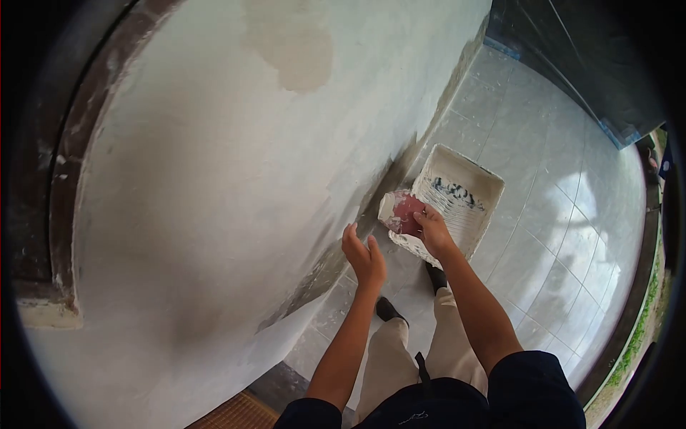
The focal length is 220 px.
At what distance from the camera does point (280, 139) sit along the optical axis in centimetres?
23.3

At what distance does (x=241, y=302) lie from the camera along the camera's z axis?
37.4 cm

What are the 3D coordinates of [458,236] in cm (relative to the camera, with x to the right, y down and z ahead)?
(37.9, 5.4, 64.5)

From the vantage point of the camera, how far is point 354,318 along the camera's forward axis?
386mm

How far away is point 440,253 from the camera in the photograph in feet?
1.337

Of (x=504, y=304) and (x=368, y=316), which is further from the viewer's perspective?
(x=504, y=304)

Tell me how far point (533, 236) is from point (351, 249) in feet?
3.875

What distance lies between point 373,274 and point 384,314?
825 mm

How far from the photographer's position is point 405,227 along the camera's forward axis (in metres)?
0.486

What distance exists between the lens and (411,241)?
68.1 cm

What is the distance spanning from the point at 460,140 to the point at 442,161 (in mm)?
594

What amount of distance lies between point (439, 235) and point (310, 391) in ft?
1.235

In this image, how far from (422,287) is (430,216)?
0.756 metres

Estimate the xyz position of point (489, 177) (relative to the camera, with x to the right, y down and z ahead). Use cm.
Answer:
(49.3, -14.0, 60.5)

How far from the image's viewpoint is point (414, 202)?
0.483 m

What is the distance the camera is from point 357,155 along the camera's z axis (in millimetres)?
451

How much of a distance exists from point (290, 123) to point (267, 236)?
18.1 cm

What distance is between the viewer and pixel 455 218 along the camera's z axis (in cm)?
65.7

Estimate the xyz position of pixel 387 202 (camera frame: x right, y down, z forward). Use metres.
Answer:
(0.104, -0.041, 0.502)
